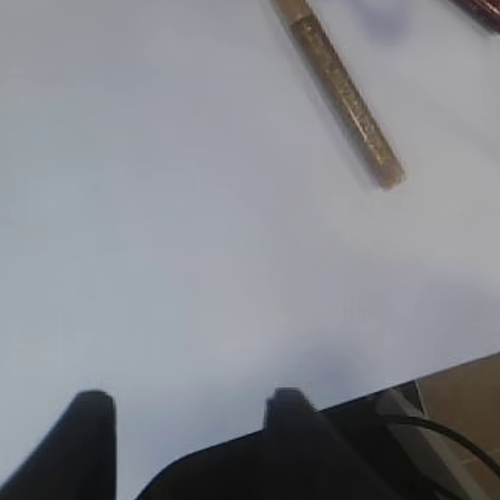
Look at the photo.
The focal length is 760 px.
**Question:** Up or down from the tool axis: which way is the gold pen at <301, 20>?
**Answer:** Move the gripper up.

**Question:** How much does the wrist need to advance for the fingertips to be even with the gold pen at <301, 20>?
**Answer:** Roughly 29.1 centimetres ahead of the tips.

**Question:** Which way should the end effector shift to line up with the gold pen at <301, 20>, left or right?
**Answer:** My answer: right.

